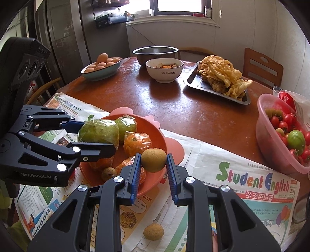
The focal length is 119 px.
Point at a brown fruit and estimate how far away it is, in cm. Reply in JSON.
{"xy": [153, 160], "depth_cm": 10.8}
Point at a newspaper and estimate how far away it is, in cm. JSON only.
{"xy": [242, 161], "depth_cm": 14.7}
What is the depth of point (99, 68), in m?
0.37
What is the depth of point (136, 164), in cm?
9.9
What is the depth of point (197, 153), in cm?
17.7
